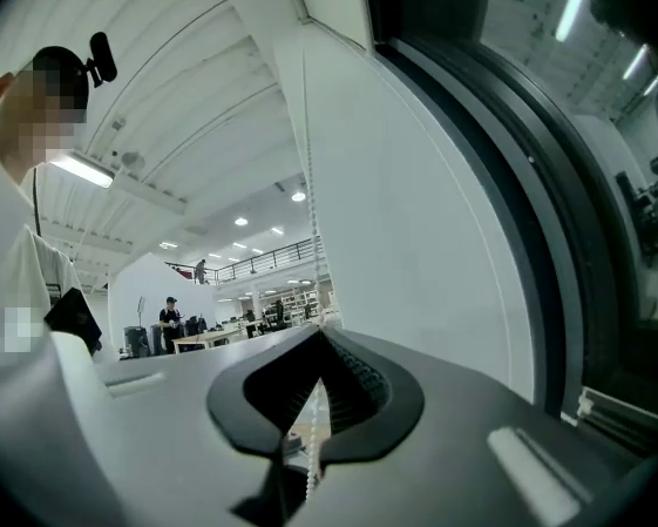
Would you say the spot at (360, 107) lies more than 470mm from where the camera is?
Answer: Nope.
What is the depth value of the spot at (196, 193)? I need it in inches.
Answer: The depth is 66.8in.
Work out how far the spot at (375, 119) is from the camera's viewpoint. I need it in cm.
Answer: Close to 21.8cm.
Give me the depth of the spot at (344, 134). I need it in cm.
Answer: Roughly 23.4cm.
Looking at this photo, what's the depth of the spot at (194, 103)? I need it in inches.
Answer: It's 30.7in away.
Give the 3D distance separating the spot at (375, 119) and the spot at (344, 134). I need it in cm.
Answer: Estimated: 5.7cm.
